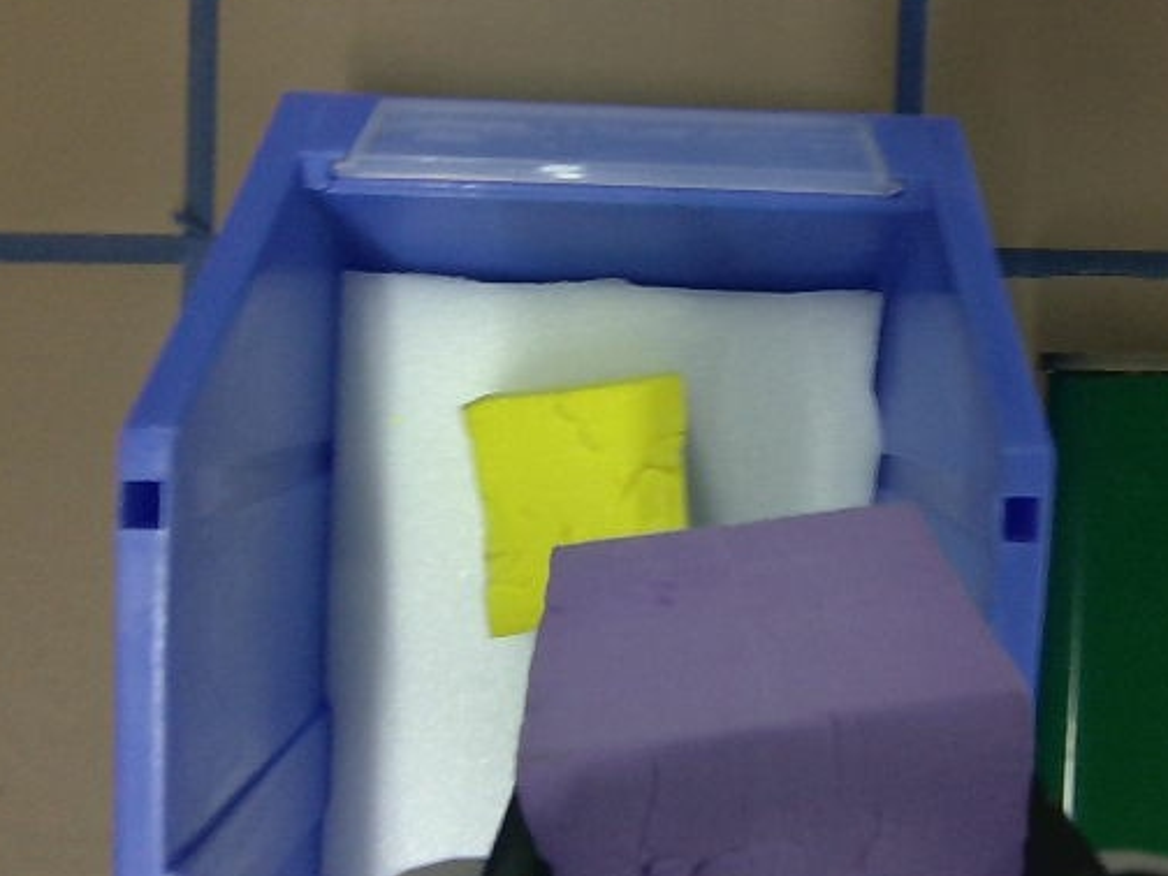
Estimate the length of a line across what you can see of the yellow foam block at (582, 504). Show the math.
Actual span ≈ 6.0 cm
Endpoints: (485, 516), (687, 492)
Apparent span = √((687 - 485)² + (516 - 492)²) = 203 px
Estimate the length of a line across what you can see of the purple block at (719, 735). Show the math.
Actual span ≈ 5.8 cm
Endpoints: (522, 735), (1030, 735)
Apparent span = 1030 - 522 = 508 px
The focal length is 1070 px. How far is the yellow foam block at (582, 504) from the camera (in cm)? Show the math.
Distance from the camera = focal length · actual span / apparent span = 1070 · 6.0 / 203 = 31.6 cm
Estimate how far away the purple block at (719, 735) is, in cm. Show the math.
Distance from the camera = focal length · actual span / apparent span = 1070 · 5.8 / 508 = 12.2 cm
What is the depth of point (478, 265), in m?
0.326
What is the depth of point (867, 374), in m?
0.334
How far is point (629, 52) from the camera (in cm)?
36.0
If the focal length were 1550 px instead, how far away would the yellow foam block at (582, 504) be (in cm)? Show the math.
Distance from the camera = focal length · actual span / apparent span = 1550 · 6.0 / 203 = 45.8 cm
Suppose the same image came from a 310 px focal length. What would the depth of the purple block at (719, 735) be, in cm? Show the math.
Distance from the camera = focal length · actual span / apparent span = 310 · 5.8 / 508 = 3.5 cm
